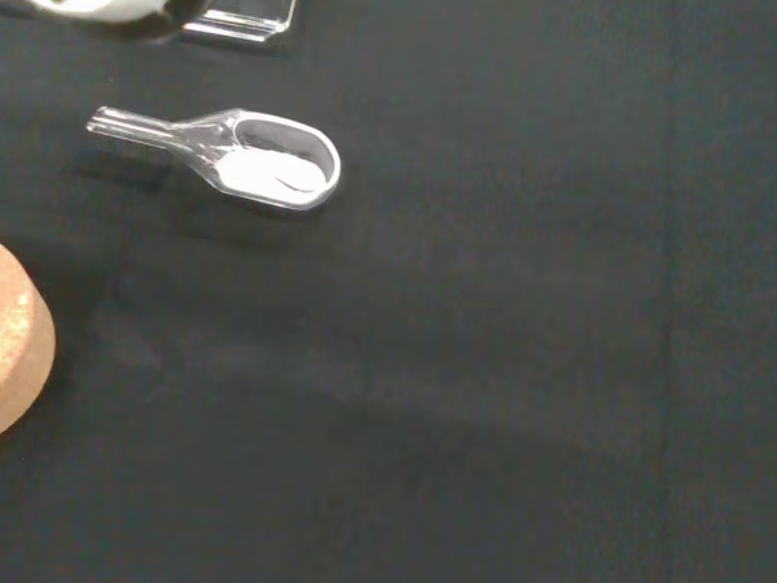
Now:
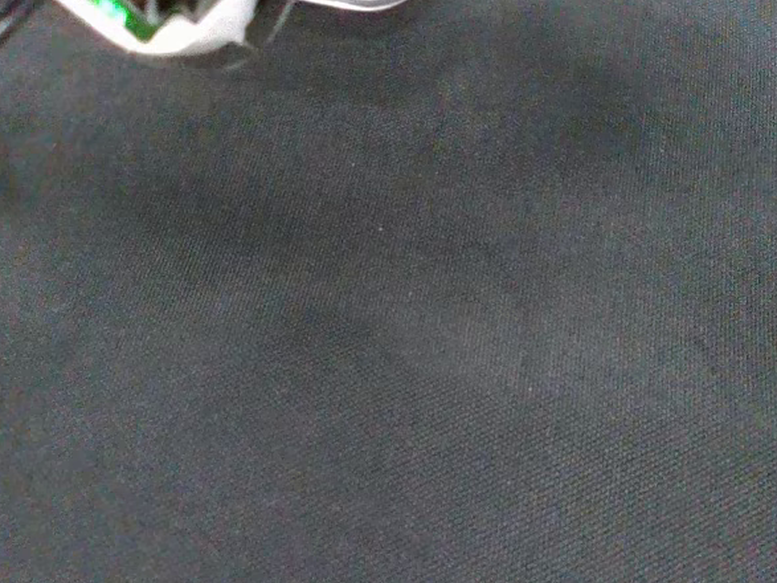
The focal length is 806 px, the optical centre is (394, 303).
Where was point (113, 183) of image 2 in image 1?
[174, 294]
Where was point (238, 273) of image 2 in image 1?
[236, 340]
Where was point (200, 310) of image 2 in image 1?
[219, 358]
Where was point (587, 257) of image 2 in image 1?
[399, 335]
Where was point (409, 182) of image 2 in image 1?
[318, 296]
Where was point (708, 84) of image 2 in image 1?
[463, 249]
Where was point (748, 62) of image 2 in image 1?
[483, 238]
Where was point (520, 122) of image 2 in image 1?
[372, 267]
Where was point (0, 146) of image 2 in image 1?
[116, 274]
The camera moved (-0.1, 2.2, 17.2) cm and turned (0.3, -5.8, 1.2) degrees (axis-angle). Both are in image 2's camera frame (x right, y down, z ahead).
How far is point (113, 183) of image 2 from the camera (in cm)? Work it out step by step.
Match in image 1: (174, 294)
Lens distortion: small
Corrected for the turn = (174, 294) rotated by (-0.3, 5.8, -1.2) degrees = (260, 302)
Parallax in x = 260 − 113 = 147 px
Pixels from centre = 260 − 394 = -134 px
Depth = (focal length × move right − pixels from centre × move ahead) ÷ parallax = (806 × (-0.1) − (-134) × 17.2) ÷ 147 = (-80.6 − (-2304.8)) ÷ 147 = 2224.2 ÷ 147 = 15.1 cm
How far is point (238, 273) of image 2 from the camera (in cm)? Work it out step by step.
Match in image 1: (236, 340)
Lens distortion: small
Corrected for the turn = (236, 340) rotated by (-0.3, 5.8, -1.2) degrees = (320, 346)
Parallax in x = 320 − 238 = 82 px
Pixels from centre = 320 − 394 = -74 px
Depth = (focal length × move right − pixels from centre × move ahead) ÷ parallax = (806 × (-0.1) − (-74) × 17.2) ÷ 82 = (-80.6 − (-1272.8)) ÷ 82 = 1192.2 ÷ 82 = 14.5 cm
